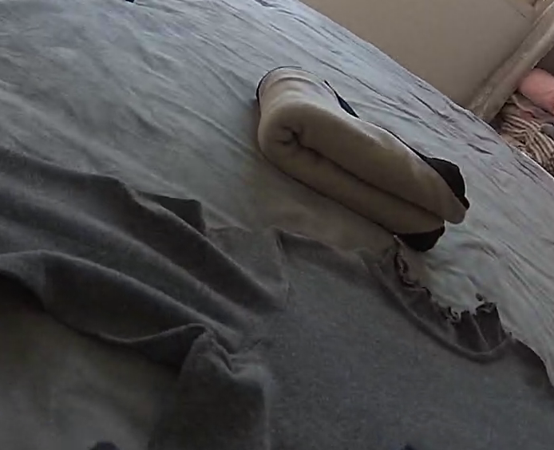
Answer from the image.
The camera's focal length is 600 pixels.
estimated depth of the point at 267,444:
236 millimetres
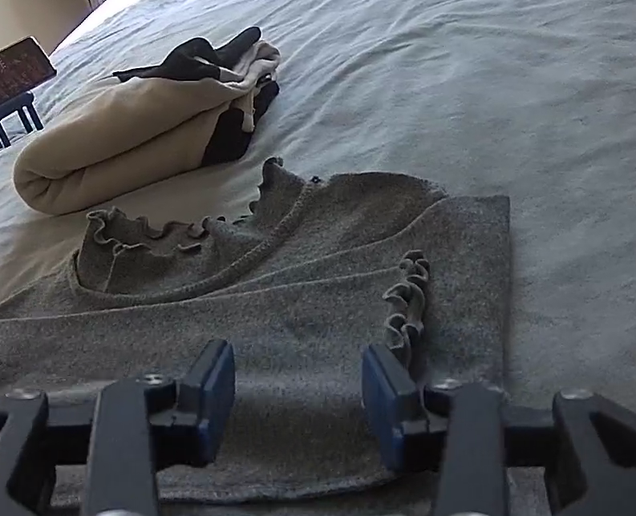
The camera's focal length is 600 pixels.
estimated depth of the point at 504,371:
176 millimetres
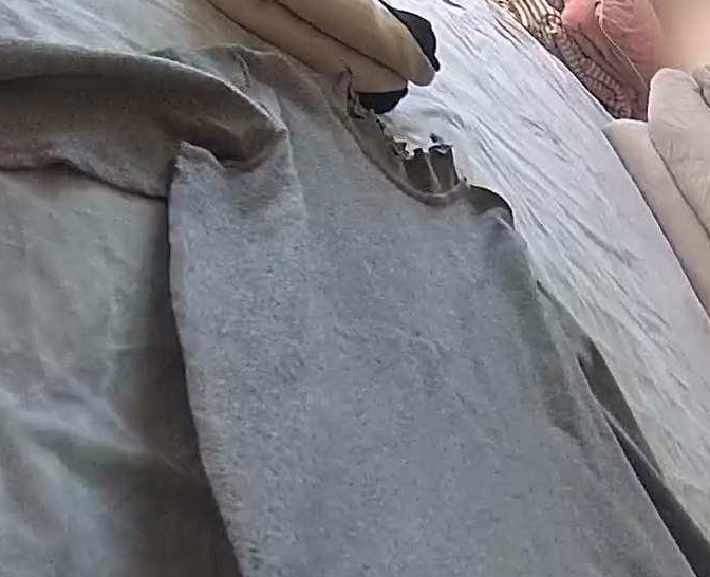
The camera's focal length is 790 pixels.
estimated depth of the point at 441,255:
478 millimetres
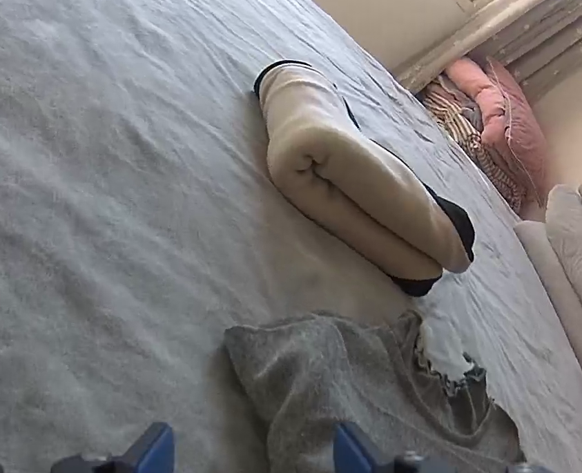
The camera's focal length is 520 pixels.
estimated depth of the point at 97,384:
150 millimetres
